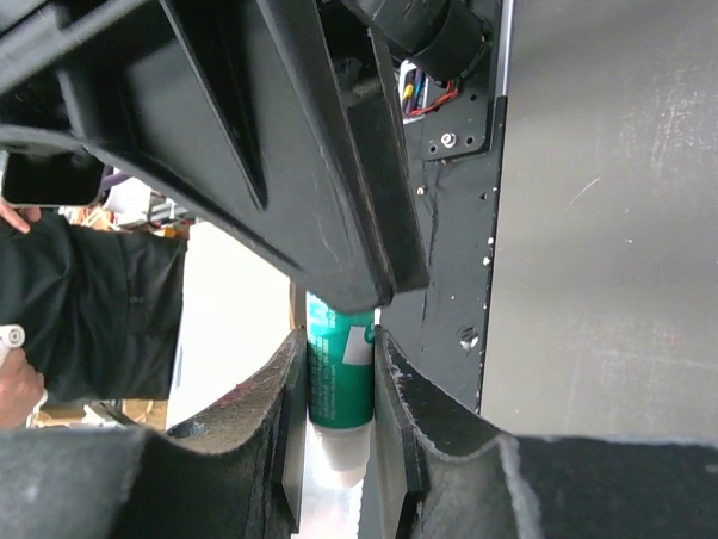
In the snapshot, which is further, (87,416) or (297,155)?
(87,416)

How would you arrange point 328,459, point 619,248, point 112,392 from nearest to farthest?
point 328,459 < point 619,248 < point 112,392

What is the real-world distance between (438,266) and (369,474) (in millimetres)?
208

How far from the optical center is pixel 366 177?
139mm

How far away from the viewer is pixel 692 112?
29.9cm

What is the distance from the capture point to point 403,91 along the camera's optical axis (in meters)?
0.481

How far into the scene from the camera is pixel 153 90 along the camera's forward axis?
11.2 cm

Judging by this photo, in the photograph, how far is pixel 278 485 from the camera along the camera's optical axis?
7.9 centimetres

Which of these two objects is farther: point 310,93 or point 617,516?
point 310,93

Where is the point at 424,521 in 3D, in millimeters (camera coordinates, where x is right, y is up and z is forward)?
(8, -33, 60)

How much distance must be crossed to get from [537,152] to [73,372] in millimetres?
862

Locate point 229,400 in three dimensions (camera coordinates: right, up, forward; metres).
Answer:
(-0.025, -0.025, 0.089)

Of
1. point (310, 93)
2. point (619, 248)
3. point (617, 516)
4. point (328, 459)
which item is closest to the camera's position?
point (617, 516)

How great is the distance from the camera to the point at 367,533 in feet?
1.419

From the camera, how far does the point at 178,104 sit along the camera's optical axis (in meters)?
0.111

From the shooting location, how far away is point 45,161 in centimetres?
17.5

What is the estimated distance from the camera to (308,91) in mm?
93

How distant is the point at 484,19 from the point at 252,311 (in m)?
0.401

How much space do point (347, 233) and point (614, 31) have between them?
35.0 centimetres

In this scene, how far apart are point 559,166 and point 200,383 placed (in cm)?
54.6

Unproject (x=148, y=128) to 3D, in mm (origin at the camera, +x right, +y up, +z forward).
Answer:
(-52, 35, 116)

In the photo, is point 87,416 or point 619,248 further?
point 87,416

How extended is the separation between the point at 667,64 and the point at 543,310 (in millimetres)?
185
